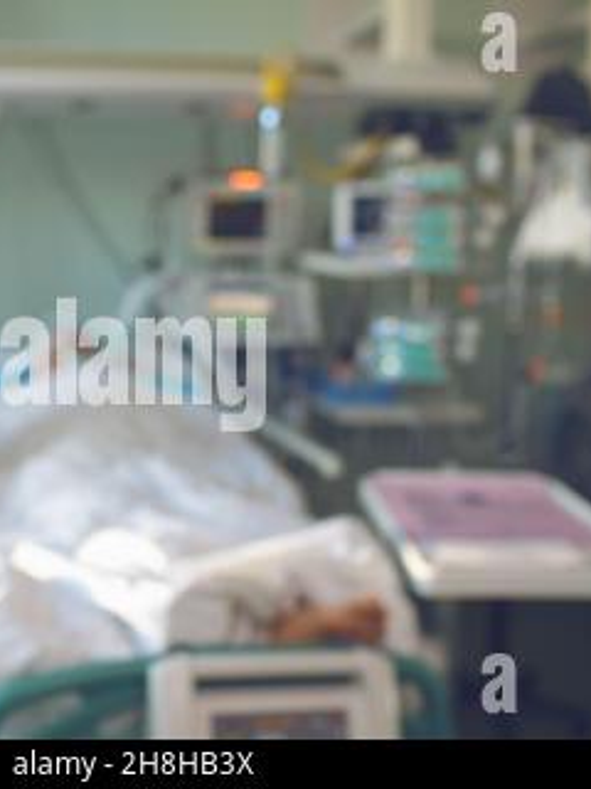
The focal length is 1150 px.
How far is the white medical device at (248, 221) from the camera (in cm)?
360.7
